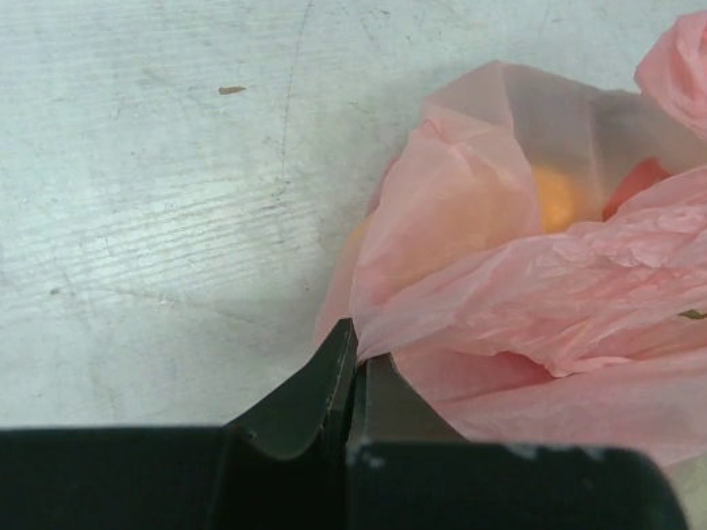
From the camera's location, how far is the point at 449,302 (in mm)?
129

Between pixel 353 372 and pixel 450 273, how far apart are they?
4.0cm

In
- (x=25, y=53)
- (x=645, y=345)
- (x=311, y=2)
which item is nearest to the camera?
(x=645, y=345)

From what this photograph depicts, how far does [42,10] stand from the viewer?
0.24 m

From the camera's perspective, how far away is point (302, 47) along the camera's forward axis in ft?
0.88

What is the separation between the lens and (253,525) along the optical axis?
1.67 inches

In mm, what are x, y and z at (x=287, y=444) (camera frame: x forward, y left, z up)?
(69, 9, -23)

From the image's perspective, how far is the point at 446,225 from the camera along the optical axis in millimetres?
141

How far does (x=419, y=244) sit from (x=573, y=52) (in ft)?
0.75

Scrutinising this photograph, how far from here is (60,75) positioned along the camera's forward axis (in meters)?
0.24

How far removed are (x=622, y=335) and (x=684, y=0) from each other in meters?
0.27

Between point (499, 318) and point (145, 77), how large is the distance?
0.668 feet

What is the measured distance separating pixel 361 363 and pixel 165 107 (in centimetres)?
19.3

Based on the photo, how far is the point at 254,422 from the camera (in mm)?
81

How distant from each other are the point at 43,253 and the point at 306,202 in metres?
0.12

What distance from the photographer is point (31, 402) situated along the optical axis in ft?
0.79

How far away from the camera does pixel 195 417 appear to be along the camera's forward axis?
25.4cm

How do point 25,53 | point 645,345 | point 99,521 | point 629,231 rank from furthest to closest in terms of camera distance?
point 25,53 → point 645,345 → point 629,231 → point 99,521

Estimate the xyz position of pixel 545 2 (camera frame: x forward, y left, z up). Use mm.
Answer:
(296, -109, 148)

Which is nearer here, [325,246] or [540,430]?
[540,430]

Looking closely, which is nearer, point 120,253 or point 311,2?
point 120,253

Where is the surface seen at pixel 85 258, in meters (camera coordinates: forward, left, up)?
(0.246, 0.122, 0.003)

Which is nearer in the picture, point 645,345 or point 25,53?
point 645,345
